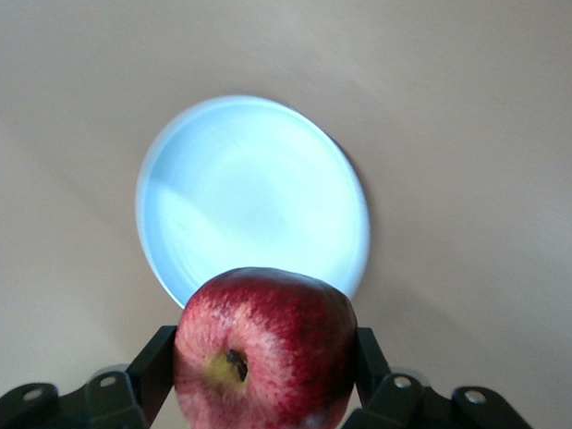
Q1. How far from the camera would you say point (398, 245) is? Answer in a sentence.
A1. Along the camera's viewing axis, point (398, 245) is 281 millimeters out.

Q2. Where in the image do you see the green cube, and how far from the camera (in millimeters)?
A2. I can't spot any green cube.

